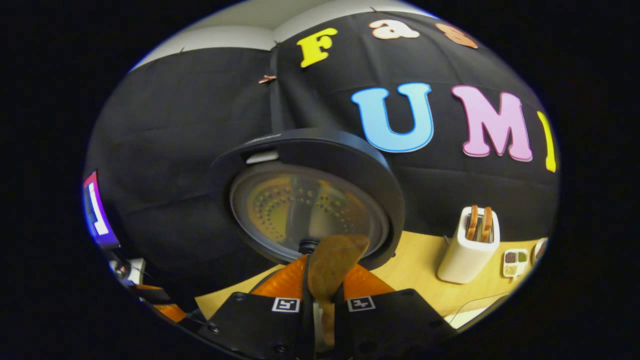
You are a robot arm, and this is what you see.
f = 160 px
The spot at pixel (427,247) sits 0.416 metres from the camera.
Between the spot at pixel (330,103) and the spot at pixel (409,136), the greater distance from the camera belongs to the spot at pixel (330,103).
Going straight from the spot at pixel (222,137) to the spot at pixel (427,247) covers 1.145 metres.
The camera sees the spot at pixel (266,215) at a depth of 0.200 metres.
